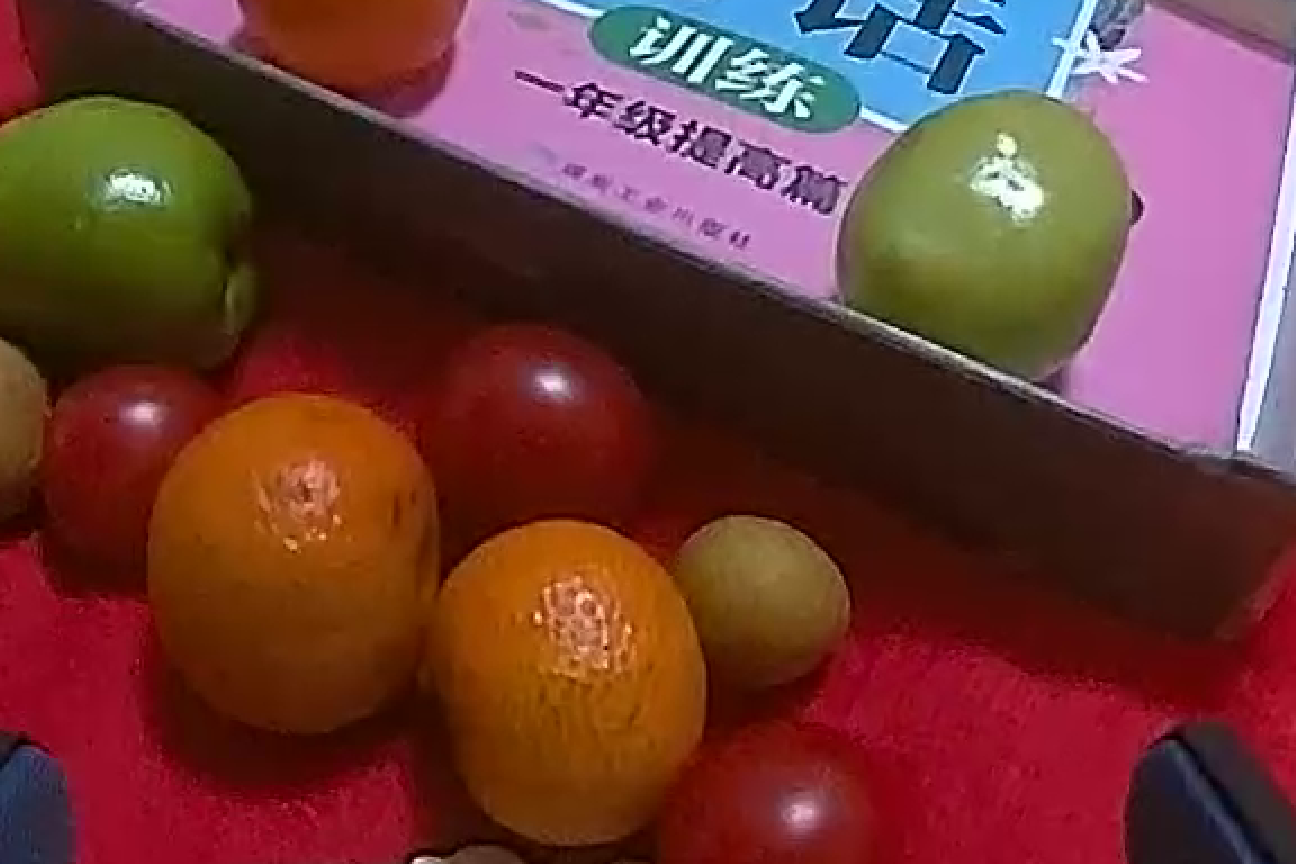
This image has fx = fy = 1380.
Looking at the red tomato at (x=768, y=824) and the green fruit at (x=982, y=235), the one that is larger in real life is the green fruit.
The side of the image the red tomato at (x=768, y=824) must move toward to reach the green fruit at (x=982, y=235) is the right.
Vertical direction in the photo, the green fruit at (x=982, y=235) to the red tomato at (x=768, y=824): down.
